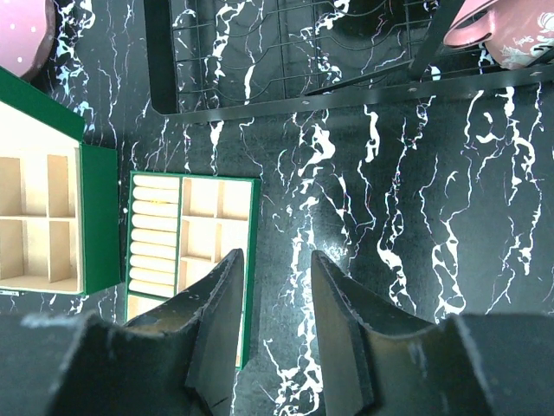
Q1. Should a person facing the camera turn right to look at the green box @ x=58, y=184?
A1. Yes.

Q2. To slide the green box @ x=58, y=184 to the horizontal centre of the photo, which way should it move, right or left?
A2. Right.

